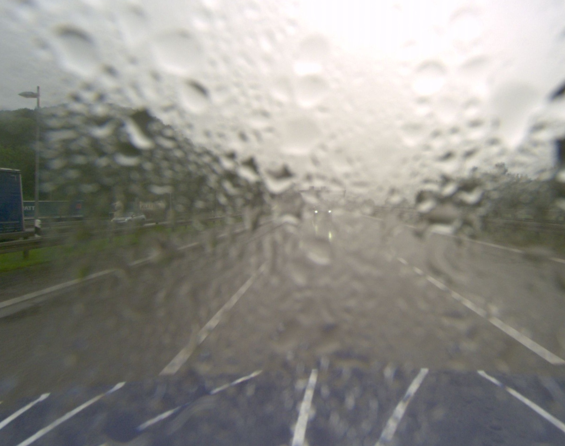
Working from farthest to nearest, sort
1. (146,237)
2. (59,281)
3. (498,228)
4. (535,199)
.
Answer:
(535,199) → (146,237) → (498,228) → (59,281)

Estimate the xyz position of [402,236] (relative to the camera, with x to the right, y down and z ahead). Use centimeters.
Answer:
(575, 62, 1480)

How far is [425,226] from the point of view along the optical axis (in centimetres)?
1998

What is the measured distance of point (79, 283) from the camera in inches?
318

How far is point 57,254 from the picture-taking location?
13865 millimetres

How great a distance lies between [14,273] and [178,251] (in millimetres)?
4677

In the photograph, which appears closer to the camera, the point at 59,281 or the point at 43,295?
the point at 43,295

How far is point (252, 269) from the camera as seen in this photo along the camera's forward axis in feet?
28.5

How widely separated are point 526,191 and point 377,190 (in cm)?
8604

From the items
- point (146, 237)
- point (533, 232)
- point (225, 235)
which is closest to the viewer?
point (533, 232)

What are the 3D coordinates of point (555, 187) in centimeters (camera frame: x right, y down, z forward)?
(5804, -757, 6221)

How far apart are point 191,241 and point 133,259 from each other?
5318 millimetres

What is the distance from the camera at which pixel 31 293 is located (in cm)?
734

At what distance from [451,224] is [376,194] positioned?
17382 mm

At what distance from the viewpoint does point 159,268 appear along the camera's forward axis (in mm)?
9618

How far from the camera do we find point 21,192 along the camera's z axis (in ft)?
59.1

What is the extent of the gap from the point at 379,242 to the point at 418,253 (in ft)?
11.2

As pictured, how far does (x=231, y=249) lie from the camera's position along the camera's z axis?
42.6 feet

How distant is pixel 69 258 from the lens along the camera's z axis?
11.5 m

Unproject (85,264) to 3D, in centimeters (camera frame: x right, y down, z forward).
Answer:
(-590, 124, 1064)

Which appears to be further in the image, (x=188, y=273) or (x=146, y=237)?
(x=146, y=237)

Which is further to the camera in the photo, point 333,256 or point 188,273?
point 333,256

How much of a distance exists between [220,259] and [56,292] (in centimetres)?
421
